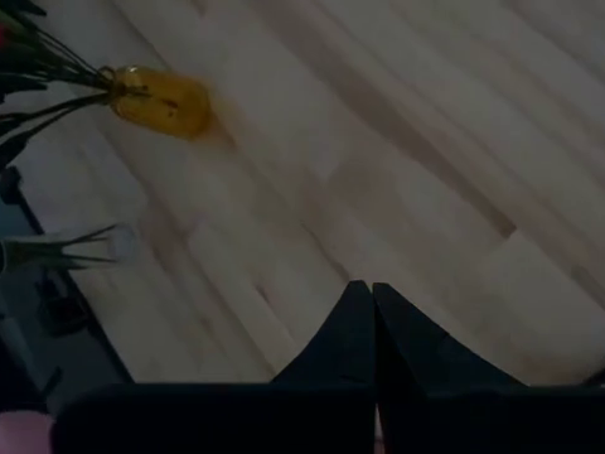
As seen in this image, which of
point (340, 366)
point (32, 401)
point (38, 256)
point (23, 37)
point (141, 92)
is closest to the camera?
point (340, 366)

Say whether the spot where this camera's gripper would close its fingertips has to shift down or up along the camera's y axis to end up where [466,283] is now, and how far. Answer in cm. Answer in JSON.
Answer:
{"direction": "down", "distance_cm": 2.8}

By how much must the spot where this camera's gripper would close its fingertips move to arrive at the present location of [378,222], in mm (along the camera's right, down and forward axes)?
(52, -23, 267)

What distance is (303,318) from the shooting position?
1.374 feet

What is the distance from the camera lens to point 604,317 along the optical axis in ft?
0.94

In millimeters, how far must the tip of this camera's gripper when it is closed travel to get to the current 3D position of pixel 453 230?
258

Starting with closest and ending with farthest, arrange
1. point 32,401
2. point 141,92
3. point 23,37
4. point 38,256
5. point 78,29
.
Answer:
point 23,37, point 141,92, point 38,256, point 78,29, point 32,401

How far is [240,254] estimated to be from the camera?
1.495ft

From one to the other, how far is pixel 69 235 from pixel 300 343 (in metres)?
0.40

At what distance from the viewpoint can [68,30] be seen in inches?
23.23

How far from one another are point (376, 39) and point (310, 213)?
0.567 ft

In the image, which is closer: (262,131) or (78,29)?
(262,131)

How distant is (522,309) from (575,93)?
171 mm

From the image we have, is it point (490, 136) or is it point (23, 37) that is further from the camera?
point (490, 136)

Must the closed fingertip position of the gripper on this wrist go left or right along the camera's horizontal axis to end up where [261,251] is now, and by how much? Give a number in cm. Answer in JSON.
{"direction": "left", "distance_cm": 6.1}

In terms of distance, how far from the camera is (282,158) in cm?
42.4

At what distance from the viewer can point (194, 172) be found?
1.589 ft

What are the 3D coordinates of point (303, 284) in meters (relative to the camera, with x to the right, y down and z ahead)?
(0.001, 0.058, 0.417)

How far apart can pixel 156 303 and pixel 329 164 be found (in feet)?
0.95

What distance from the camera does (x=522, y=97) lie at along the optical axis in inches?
12.22

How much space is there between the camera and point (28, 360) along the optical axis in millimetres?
2235

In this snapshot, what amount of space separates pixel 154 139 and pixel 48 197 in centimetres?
23.5

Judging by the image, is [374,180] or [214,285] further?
[214,285]

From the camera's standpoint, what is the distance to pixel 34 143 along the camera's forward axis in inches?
25.31

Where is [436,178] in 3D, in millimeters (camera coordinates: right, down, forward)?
(116, -42, 347)

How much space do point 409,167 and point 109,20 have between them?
0.45m

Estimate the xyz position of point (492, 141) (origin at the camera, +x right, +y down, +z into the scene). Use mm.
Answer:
(155, -69, 323)
